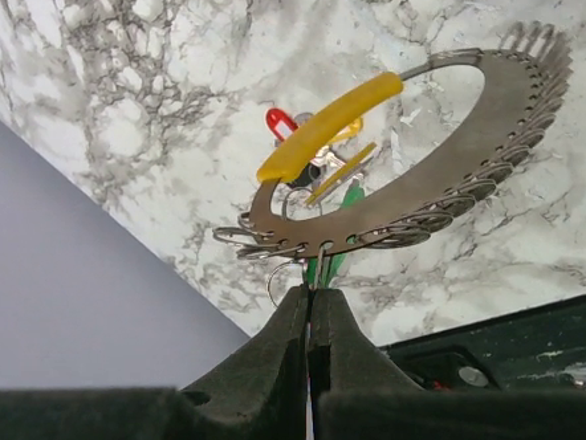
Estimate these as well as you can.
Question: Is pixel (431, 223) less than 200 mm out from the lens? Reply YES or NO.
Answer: YES.

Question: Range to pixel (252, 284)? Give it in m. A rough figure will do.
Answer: 0.63 m.

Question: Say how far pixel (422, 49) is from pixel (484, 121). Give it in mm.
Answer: 141 mm.

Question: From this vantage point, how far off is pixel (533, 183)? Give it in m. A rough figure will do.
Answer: 0.31 m.

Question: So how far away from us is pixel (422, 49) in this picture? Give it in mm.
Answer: 294 mm.

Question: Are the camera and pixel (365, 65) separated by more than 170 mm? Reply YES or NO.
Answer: YES.

